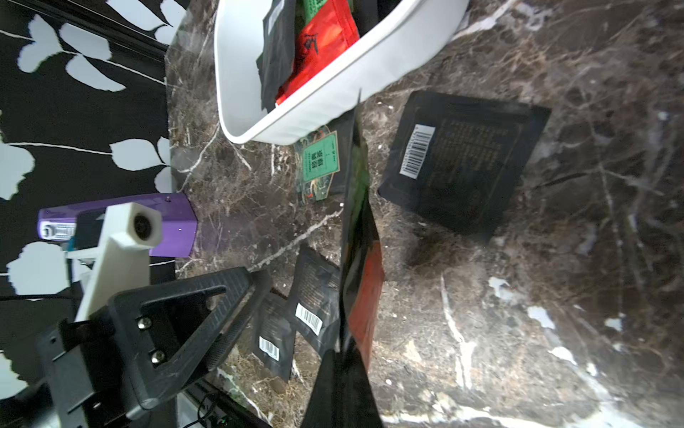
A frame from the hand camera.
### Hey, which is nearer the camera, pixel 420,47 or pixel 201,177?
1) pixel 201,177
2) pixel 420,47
2)

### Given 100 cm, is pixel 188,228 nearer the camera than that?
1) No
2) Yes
2)

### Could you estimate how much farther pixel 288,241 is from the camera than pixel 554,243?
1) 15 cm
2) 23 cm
1)

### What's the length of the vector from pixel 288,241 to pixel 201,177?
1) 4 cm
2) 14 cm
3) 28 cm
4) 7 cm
3)

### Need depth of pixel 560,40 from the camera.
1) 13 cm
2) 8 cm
1)

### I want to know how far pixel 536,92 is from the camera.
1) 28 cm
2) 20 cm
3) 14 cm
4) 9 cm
3)

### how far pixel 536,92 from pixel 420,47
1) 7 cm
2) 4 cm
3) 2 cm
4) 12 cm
1)

